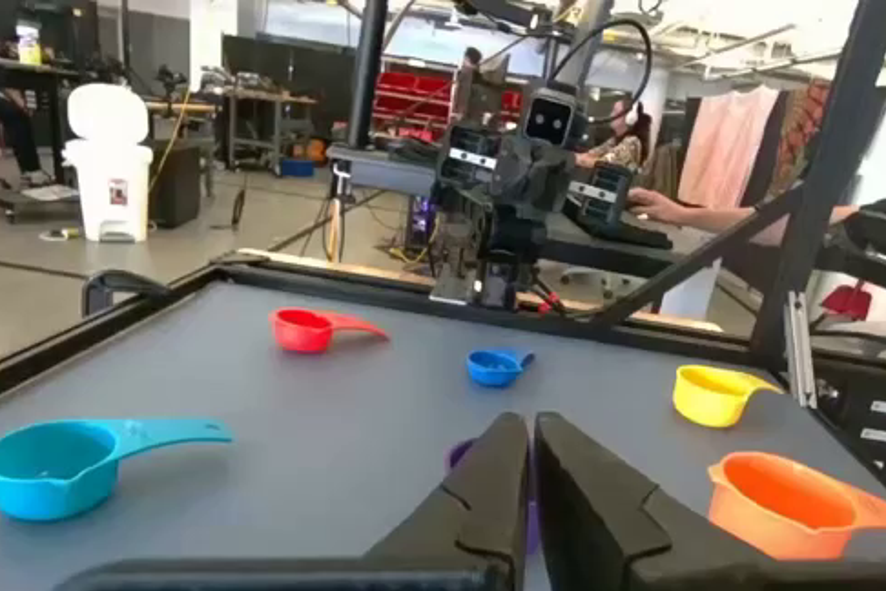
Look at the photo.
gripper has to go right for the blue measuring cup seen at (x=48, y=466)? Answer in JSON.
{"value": false}
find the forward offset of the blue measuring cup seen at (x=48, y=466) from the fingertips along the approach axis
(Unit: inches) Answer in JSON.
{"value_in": 7.7}
